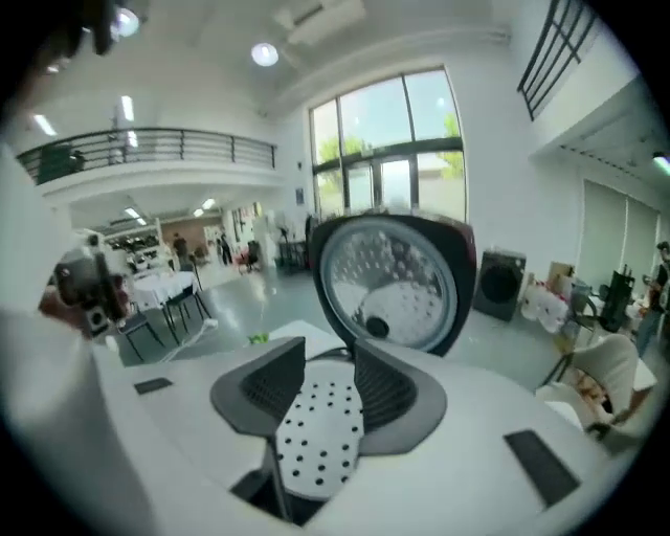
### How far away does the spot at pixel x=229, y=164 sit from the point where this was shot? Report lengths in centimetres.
301.4 centimetres.

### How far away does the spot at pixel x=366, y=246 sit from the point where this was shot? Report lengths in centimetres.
23.1 centimetres.

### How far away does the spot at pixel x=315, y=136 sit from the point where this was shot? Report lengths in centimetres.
370.7 centimetres.

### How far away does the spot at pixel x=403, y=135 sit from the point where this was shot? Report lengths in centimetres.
257.6 centimetres.

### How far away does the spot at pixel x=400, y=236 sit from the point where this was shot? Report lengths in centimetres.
18.9 centimetres.

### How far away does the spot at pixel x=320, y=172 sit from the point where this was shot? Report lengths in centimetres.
391.5 centimetres.

